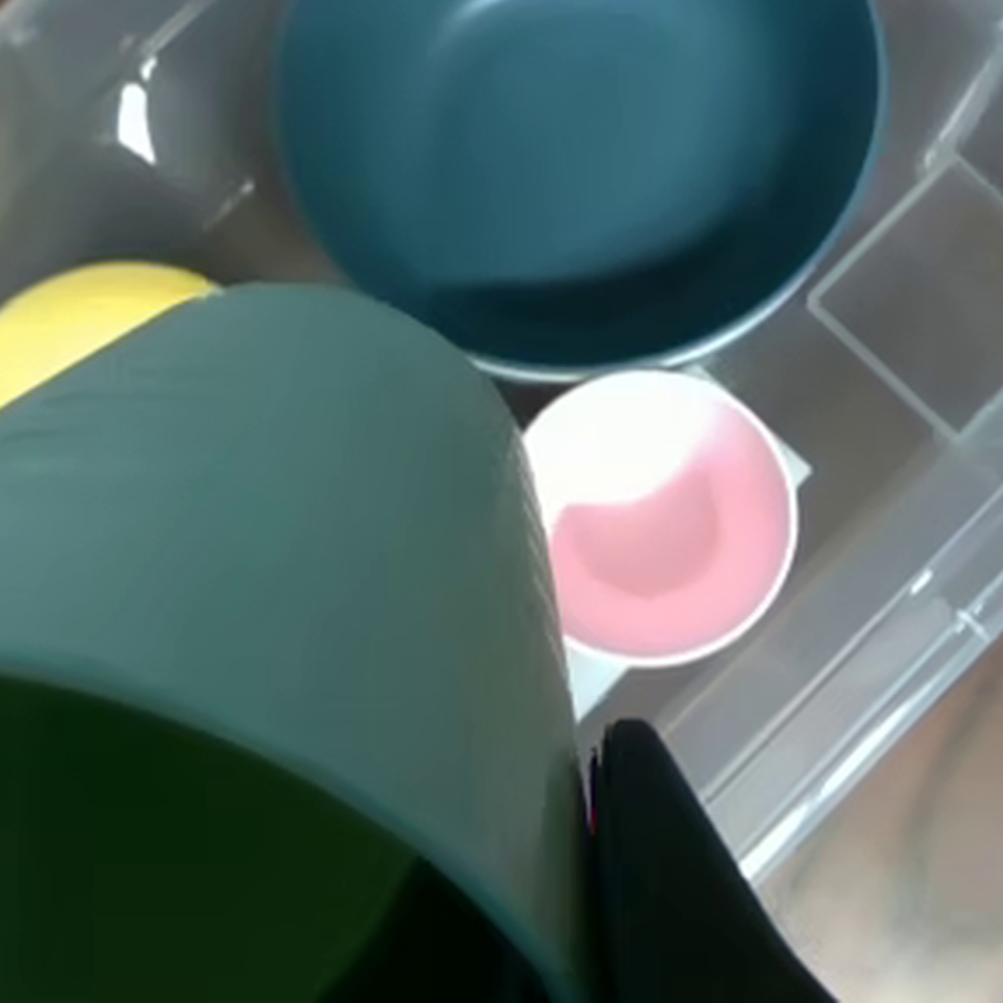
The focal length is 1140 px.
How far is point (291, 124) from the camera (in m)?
0.311
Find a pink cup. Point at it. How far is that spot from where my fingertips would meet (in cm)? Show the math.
Where the fingertips would meet: pixel (539, 779), depth ≈ 9.5 cm
Pink cup: pixel (662, 473), depth ≈ 30.3 cm
Ahead = object depth − fingertip depth = 30.3 − 9.5 = 20.8 cm
Right of the fingertips ≈ 3.0 cm
Down from the fingertips ≈ -0.8 cm
Total distance = √(ahead² + right² + down²) = √(20.8² + 3.0² + (-0.8)²) = 21.0 cm
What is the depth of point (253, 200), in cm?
40.9
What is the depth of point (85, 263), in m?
0.365
